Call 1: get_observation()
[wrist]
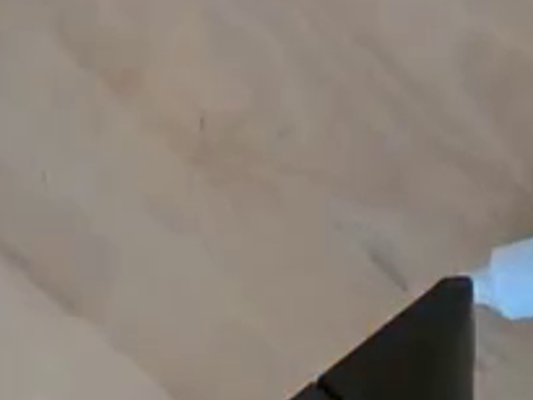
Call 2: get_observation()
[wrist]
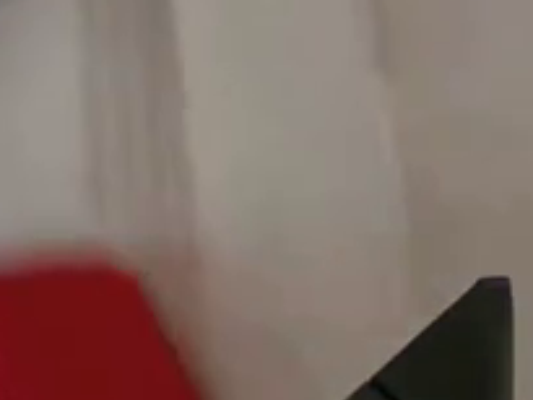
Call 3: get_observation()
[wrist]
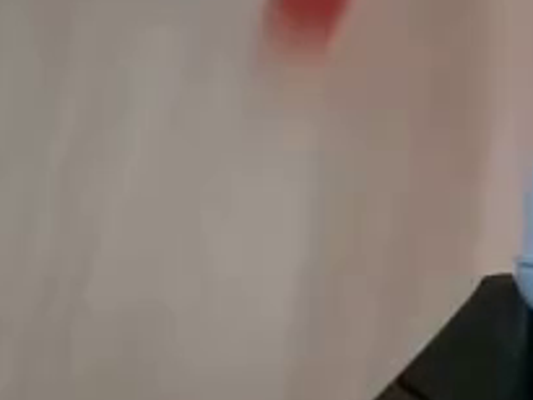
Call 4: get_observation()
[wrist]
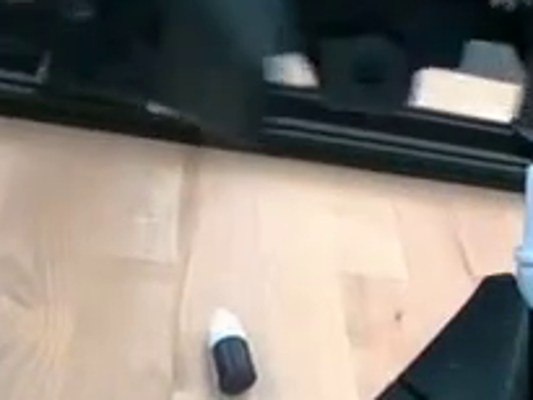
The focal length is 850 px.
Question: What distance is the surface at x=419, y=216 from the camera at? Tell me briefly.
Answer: Approximately 585 millimetres.

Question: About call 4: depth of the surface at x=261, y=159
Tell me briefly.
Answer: 600 millimetres or so.

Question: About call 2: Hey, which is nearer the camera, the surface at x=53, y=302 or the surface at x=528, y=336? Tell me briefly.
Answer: The surface at x=528, y=336 is nearer.

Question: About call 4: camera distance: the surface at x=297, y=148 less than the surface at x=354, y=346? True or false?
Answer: False.

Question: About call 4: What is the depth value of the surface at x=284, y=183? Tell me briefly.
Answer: Looks like 584 millimetres.

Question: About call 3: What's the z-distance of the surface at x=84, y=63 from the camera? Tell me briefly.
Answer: I'd say 215 millimetres.

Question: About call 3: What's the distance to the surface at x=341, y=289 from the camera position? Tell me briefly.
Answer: Approximately 211 millimetres.

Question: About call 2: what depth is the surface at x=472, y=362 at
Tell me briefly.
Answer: 77 millimetres from the camera.

